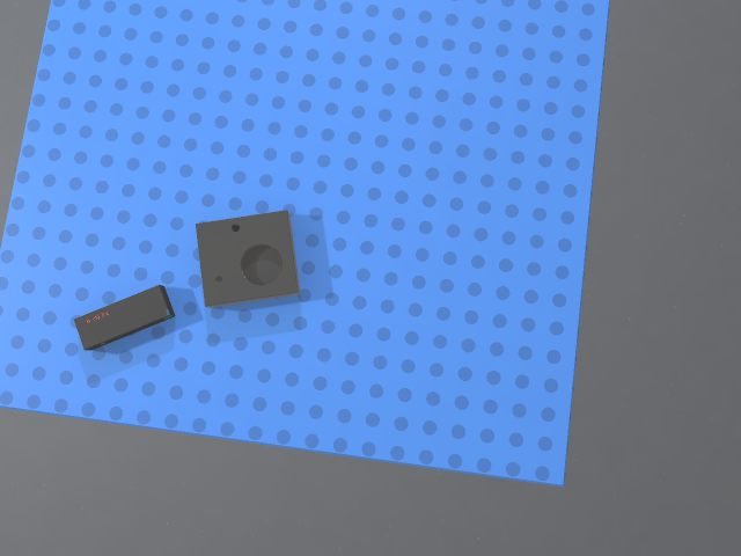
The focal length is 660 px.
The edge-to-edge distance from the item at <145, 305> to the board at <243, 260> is 3.2 cm.
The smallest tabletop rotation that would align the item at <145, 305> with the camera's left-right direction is 22 degrees.
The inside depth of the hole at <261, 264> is 0.7 cm.
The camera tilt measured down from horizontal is 83 degrees.
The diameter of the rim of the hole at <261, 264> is 3.8 cm.
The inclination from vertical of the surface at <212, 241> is 90 degrees.
